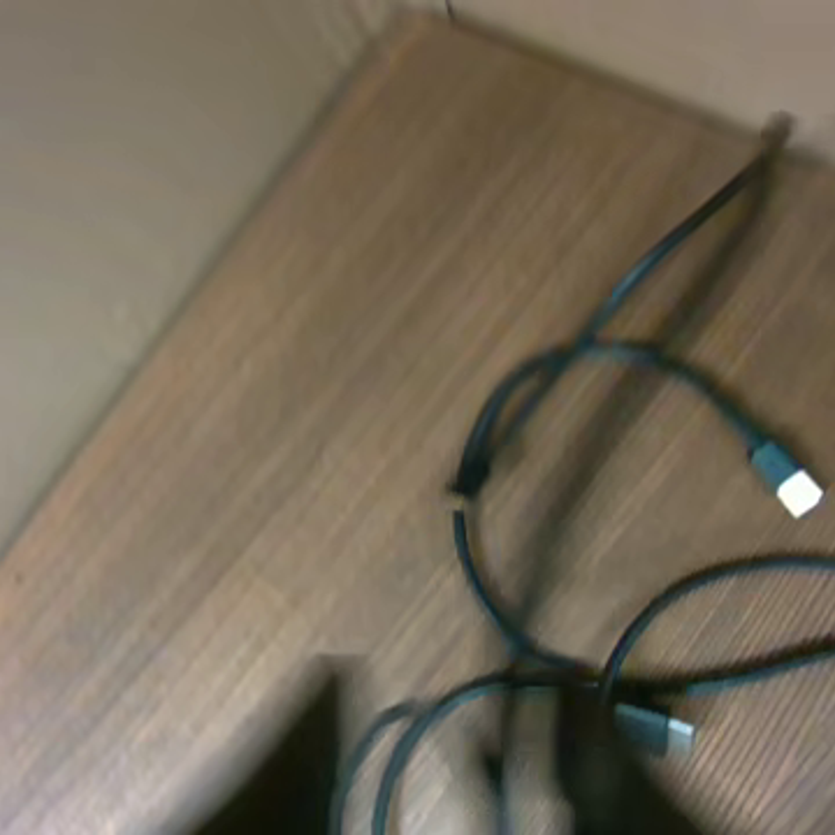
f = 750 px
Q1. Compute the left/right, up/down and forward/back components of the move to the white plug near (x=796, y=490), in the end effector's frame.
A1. right by 13.8 centimetres, down by 8.3 centimetres, forward by 19.5 centimetres

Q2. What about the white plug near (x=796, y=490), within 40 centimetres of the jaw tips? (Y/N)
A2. Y

